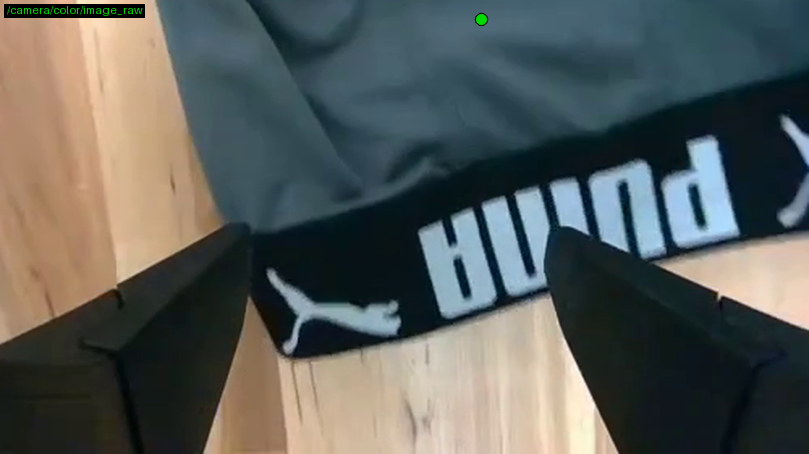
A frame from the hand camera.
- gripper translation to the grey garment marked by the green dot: 2 cm to the right, 4 cm up, 5 cm forward
